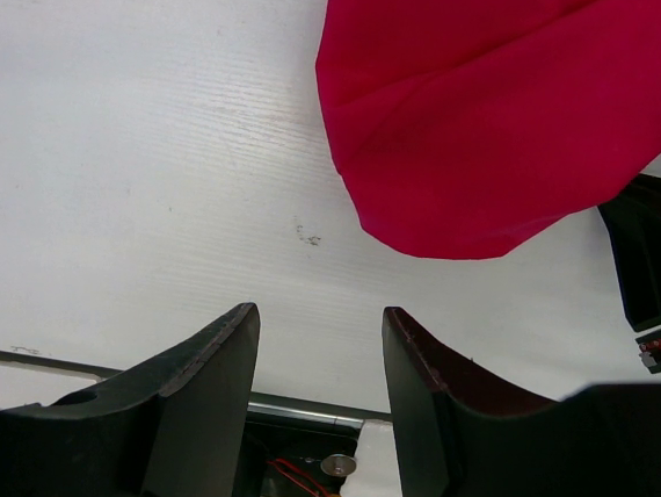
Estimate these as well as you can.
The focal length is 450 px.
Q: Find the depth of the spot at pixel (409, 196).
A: It's about 8.7 inches away.
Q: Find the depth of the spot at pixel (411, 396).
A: It's about 3.6 inches away.
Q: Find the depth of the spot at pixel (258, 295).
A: It's about 11.5 inches away.
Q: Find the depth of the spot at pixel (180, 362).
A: It's about 3.7 inches away.
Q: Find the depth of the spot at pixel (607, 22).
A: It's about 7.4 inches away.
